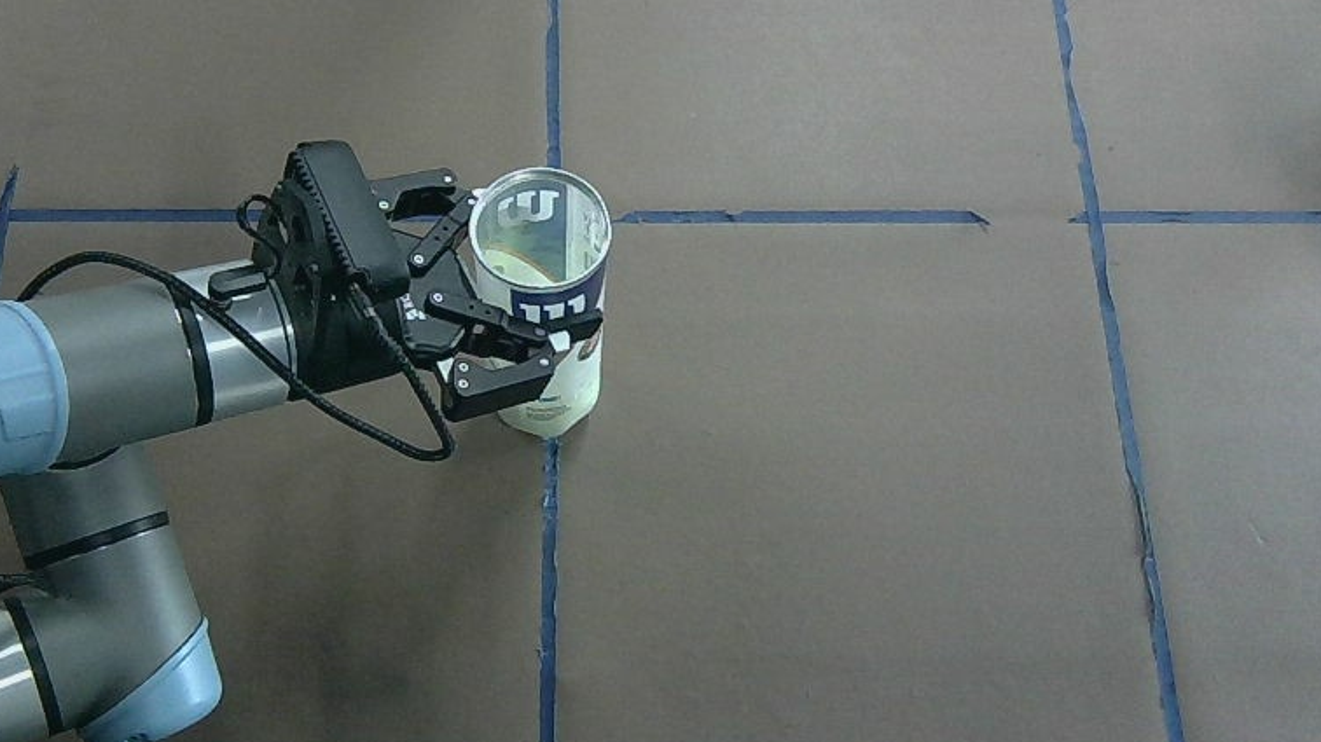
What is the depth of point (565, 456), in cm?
83.0
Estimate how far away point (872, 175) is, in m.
0.908
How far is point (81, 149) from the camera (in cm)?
91.2
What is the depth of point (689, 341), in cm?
86.3
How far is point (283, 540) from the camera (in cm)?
81.3
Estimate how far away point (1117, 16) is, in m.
0.966
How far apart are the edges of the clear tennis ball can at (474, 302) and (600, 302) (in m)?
0.069
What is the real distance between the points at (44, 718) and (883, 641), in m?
0.498
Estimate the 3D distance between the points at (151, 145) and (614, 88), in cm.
35.1
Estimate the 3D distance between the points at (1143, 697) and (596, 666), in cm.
35.0
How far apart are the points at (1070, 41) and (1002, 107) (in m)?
0.085
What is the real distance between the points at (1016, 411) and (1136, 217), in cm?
18.3
